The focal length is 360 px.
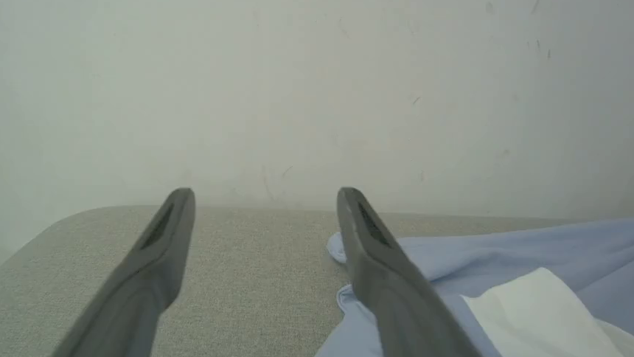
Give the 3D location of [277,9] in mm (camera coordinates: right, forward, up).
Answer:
(-56, 498, 241)

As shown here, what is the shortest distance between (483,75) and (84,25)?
0.605 metres

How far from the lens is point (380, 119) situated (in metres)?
0.578

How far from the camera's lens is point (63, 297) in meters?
0.321

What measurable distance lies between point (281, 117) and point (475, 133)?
1.001ft

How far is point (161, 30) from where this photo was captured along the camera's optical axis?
1.666ft

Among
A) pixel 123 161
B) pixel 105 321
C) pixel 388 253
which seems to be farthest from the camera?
pixel 123 161

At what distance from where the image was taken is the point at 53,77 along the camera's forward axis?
53.5 centimetres

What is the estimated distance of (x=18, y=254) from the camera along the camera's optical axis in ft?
1.332

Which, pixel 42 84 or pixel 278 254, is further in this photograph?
pixel 42 84

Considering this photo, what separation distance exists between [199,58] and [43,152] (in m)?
0.350

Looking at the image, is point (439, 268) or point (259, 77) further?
point (259, 77)

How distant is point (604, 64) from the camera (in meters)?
0.539

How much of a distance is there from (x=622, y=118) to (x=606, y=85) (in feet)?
0.213

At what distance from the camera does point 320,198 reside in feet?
2.125

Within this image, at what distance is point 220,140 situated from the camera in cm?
59.4

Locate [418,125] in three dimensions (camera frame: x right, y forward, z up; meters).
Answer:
(0.157, 0.585, 0.083)

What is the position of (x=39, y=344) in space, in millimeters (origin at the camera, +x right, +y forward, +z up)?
(-223, 275, -135)

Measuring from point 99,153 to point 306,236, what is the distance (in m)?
0.426

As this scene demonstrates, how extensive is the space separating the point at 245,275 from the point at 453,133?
404 mm

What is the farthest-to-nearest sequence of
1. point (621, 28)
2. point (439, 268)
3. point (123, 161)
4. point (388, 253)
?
point (123, 161), point (621, 28), point (439, 268), point (388, 253)

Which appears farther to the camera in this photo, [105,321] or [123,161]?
[123,161]

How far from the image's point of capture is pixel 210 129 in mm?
585
